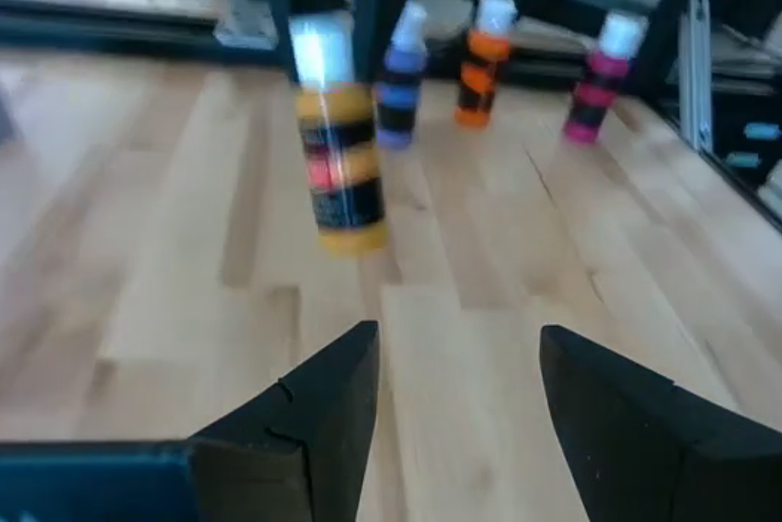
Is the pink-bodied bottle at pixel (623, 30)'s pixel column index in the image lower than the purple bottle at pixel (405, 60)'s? No.
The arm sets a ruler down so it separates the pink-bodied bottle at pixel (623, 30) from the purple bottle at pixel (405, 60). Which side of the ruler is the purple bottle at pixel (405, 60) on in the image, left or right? Left.
